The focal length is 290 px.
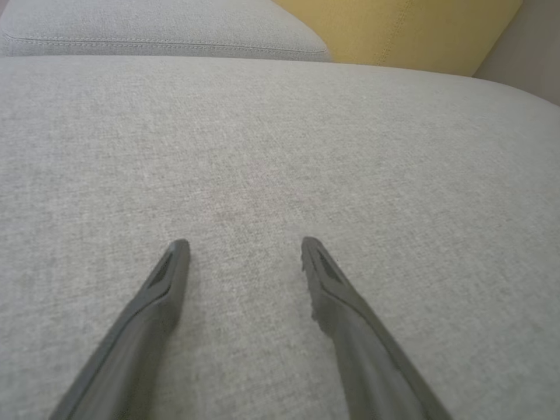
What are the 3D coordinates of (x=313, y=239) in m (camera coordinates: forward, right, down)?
(0.103, 0.012, 0.011)

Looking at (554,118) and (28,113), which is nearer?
(28,113)

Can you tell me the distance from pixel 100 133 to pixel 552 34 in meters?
0.772

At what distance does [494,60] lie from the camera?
0.642m

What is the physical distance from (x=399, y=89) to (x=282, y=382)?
28.0 cm

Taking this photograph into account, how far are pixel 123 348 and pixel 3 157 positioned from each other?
0.375ft

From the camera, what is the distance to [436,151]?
0.199 meters

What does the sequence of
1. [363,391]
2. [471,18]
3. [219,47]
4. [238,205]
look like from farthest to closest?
[471,18] > [219,47] > [238,205] > [363,391]

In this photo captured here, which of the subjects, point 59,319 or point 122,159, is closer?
point 59,319

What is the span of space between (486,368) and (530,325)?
36 mm

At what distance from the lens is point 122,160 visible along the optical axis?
4.89 inches

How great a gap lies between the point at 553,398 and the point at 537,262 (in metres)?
0.067

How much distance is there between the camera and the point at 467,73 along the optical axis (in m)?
0.646

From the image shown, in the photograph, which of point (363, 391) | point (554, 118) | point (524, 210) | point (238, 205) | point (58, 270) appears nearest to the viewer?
point (363, 391)

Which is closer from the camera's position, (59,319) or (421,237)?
(59,319)

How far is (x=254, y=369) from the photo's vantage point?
0.265 ft

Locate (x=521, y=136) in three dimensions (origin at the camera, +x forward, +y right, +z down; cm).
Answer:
(26.8, 20.9, -6.4)

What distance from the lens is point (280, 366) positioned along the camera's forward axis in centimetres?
8.3

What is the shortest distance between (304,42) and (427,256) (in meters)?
0.496

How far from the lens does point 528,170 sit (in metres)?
0.219

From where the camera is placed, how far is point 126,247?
0.095m

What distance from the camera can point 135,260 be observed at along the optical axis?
9.3cm

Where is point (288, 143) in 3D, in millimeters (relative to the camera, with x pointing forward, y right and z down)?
(164, 4, -37)
